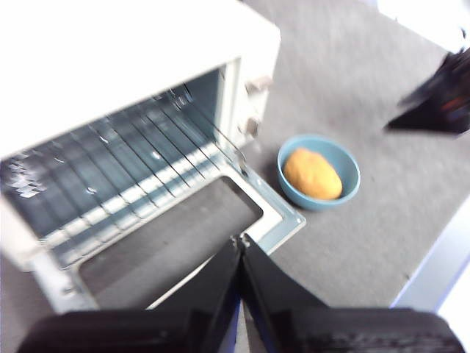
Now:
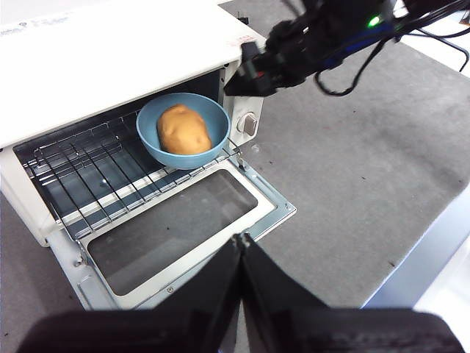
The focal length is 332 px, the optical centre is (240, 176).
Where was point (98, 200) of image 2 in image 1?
[86, 216]
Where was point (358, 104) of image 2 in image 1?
[363, 95]
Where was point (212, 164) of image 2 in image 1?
[212, 170]
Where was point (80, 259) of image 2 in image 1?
[69, 286]
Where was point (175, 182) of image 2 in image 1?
[172, 193]
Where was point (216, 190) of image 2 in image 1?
[217, 200]
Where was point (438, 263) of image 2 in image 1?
[453, 273]
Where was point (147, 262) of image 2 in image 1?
[145, 285]
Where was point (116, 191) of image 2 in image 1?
[105, 204]
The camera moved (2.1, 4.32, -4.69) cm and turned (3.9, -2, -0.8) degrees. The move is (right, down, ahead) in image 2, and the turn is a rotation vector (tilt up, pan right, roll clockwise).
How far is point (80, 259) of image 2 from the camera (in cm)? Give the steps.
Same point in image 1: (69, 286)
Lens distortion: small
Corrected for the turn = (69, 286) rotated by (-3.9, 2, 0.8) degrees = (78, 307)
Disparity in y = 307 - 259 = 48 px
Pixels from centre = 307 - 176 = 131 px
Depth = (focal length * move down - pixels from centre * move ahead) / disparity = (332 * 4.32 - 131 * (-4.69)) / 48 = (1434.24 - (-614.39)) / 48 = 2048.63 / 48 = 42.7 cm
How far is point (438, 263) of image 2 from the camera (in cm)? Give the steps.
Same point in image 1: (453, 273)
Lens distortion: small
Corrected for the turn = (453, 273) rotated by (-3.9, 2, 0.8) degrees = (473, 304)
Disparity in y = 304 - 263 = 41 px
Pixels from centre = 304 - 176 = 128 px
Depth = (focal length * move down - pixels from centre * move ahead) / disparity = (332 * 4.32 - 128 * (-4.69)) / 41 = (1434.24 - (-600.32)) / 41 = 2034.56 / 41 = 49.6 cm
